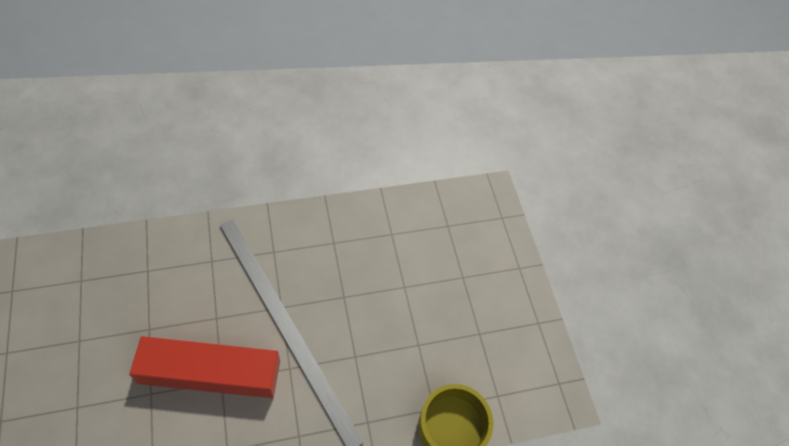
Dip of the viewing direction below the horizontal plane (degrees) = 60
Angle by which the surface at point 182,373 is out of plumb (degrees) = 90
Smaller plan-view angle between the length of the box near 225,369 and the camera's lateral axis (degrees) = 5
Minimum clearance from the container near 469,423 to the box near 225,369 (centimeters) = 12.6
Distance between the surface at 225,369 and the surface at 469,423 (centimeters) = 21.1
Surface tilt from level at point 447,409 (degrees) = 0
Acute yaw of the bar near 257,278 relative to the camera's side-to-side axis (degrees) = 57
